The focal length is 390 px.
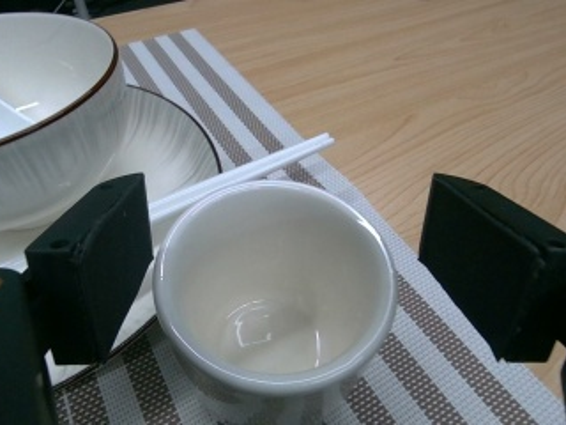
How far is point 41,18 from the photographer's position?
0.179m

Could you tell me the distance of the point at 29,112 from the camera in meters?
0.189

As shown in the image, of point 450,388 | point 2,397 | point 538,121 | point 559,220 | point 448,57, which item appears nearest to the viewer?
point 2,397

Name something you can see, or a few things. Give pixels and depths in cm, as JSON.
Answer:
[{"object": "small white teacup", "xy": [275, 287], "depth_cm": 15.1}]

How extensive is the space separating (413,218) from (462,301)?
117 mm

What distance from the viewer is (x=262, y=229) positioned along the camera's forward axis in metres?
0.130

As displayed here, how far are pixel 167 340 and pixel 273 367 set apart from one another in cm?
4.6

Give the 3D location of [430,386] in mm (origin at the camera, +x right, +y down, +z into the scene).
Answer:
(57, 68, 151)

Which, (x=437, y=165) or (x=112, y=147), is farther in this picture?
(x=437, y=165)

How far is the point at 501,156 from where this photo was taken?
0.243 meters

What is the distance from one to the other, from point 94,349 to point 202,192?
90 mm

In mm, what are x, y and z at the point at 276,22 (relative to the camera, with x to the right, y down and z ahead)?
(-6, -173, 349)

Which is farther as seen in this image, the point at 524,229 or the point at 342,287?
the point at 342,287

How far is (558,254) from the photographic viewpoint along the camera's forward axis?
0.072 metres

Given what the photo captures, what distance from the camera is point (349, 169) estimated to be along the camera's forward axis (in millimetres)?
228

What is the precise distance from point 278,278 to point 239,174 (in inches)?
1.92

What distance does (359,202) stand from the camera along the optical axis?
210mm

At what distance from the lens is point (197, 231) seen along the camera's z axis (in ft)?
0.355
